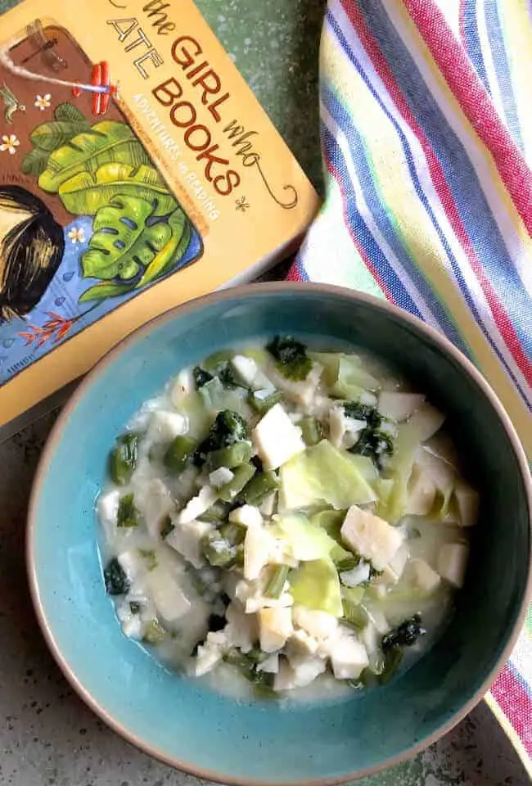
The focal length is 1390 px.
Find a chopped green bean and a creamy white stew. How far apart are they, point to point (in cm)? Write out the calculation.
Chopped green bean: pixel (123, 458), depth: about 46.6 cm
Creamy white stew: pixel (287, 523), depth: about 45.3 cm
Gap across the image: about 5.8 cm
Depth gap = 46.6 - 45.3 = 1.3 cm
Distance = sqrt(gap across the image^2 + depth gap^2) = sqrt(5.8^2 + 1.3^2) = 5.9 cm
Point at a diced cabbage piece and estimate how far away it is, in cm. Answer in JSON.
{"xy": [323, 480], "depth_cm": 45.9}
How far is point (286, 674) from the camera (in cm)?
46.1
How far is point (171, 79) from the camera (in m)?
0.479
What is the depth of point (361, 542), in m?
0.454
